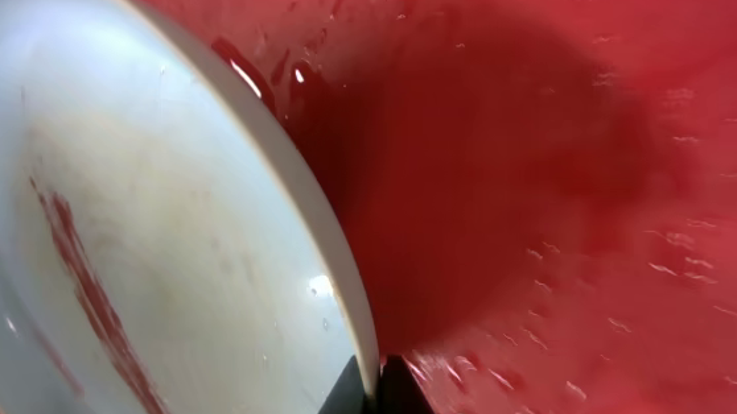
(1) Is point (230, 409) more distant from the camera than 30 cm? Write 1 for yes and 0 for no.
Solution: 0
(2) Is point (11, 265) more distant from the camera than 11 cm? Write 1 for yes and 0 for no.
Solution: 1
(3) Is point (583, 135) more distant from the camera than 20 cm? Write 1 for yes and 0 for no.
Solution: 0
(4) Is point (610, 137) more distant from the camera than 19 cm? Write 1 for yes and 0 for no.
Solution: 0
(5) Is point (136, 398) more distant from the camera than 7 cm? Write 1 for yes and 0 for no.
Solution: 1
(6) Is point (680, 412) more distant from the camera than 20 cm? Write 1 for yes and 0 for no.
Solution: 0
